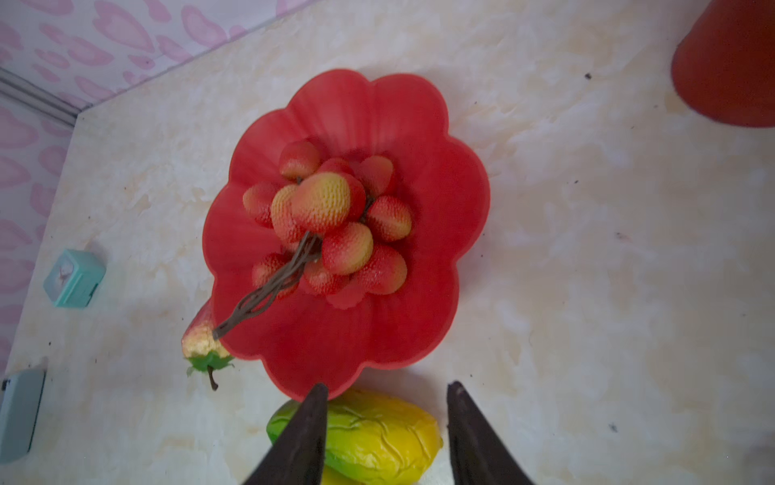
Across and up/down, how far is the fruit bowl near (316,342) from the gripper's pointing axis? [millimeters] left: 54 and down: 80
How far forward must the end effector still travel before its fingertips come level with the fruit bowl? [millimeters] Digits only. 103
